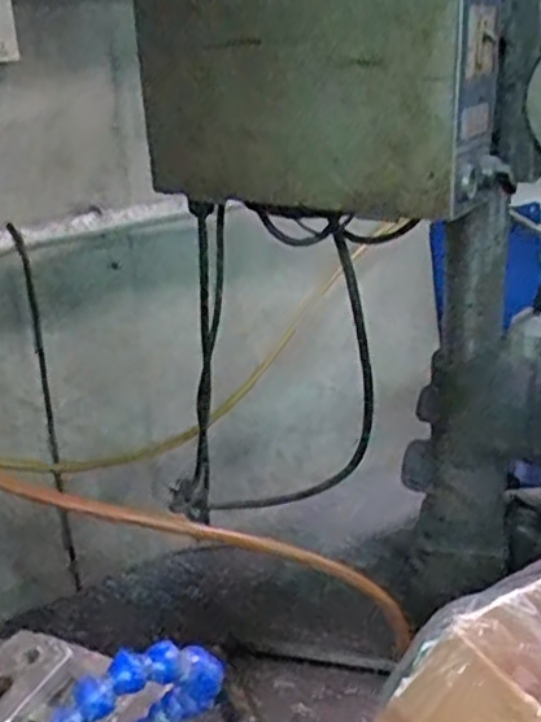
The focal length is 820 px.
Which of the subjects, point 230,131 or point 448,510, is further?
point 448,510

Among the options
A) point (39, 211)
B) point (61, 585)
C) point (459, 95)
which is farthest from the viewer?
point (61, 585)

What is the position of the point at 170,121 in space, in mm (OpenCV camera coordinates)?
(-91, -220, 761)

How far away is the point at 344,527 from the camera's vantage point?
3.876 ft

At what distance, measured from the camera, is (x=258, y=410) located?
137.1cm

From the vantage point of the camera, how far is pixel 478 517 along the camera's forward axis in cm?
96.4

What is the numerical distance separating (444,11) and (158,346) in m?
0.742

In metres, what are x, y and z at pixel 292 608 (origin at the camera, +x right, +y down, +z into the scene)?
(0.028, 0.311, 1.036)

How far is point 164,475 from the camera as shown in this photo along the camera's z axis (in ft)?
4.119

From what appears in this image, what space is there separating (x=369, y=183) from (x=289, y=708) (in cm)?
56.8

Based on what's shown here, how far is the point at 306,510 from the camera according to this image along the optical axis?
3.857ft

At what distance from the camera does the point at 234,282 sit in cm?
125.4

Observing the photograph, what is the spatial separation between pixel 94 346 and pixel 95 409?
9.6 centimetres

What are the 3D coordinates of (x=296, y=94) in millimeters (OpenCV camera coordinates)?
(22, -222, 683)

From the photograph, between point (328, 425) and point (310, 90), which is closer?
point (310, 90)

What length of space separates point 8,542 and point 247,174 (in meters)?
0.706

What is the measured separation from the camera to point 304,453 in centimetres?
142.2

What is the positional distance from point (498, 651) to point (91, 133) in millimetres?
798

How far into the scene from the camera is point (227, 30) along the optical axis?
696 mm

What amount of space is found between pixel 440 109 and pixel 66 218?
58.8cm

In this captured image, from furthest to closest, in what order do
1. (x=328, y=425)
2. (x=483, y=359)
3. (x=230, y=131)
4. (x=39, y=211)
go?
(x=328, y=425) → (x=39, y=211) → (x=483, y=359) → (x=230, y=131)

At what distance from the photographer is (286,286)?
130.3 centimetres

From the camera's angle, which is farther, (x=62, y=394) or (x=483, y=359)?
(x=62, y=394)
